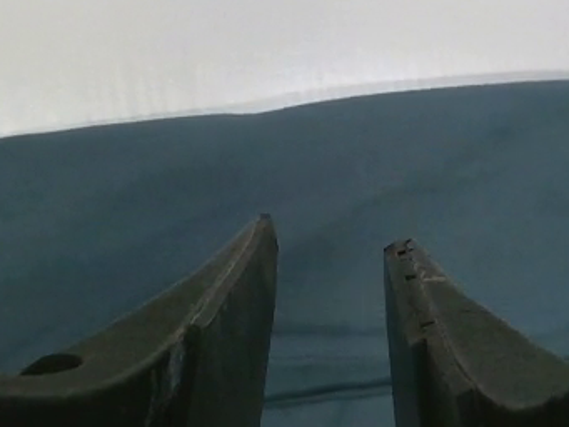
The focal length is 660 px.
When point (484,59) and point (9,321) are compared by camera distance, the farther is point (484,59).
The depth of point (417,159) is 23.4 centimeters.
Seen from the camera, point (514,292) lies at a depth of 24.7 centimeters.
